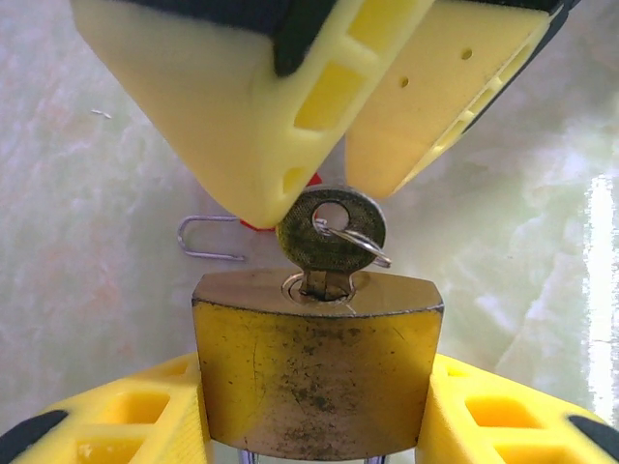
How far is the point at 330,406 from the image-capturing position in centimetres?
6.8

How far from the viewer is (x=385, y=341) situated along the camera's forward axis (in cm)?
6.6

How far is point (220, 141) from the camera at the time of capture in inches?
1.88

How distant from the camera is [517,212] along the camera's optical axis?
0.210 m

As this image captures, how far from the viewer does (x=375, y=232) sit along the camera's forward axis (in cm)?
7.1

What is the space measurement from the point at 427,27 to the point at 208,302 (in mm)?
88

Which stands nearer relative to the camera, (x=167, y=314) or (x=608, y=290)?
(x=608, y=290)

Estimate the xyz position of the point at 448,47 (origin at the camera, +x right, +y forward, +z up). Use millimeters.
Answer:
(36, 98, 48)

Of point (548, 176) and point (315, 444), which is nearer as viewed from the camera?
point (315, 444)

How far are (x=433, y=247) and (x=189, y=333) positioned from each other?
17.0 centimetres

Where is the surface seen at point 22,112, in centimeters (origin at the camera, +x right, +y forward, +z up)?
(-29.0, 38.0, 12.0)

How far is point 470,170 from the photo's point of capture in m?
0.224

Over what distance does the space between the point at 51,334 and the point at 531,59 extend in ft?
1.160

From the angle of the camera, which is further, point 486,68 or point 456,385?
point 486,68

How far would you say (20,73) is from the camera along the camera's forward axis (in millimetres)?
398

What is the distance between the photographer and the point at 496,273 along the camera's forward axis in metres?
0.207

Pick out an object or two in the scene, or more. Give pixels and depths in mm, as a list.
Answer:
- scuffed padlock [318, 362]: 66 mm

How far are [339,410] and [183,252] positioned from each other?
0.756 ft
